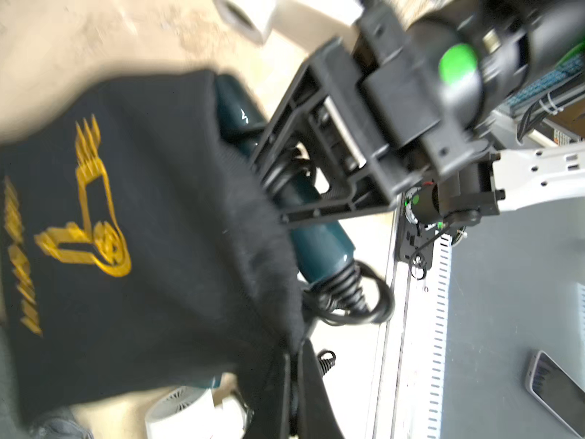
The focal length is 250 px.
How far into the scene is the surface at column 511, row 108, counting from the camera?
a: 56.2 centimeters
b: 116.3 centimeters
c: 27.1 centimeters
a: 56.2 centimeters
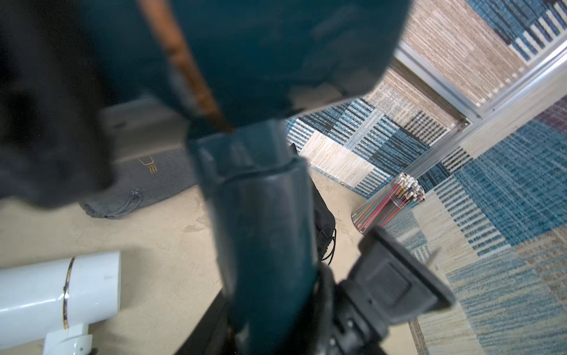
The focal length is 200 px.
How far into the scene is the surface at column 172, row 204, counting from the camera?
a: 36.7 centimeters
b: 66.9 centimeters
a: 36.7 centimeters
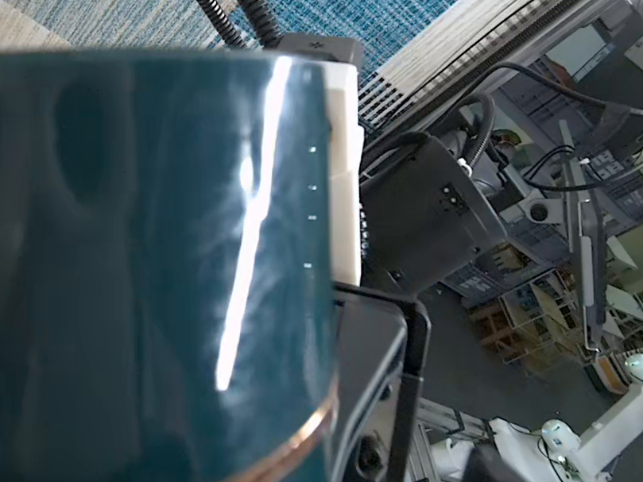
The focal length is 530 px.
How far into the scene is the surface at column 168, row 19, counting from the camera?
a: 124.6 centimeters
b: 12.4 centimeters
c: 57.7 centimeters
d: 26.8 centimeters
c: 57.7 centimeters
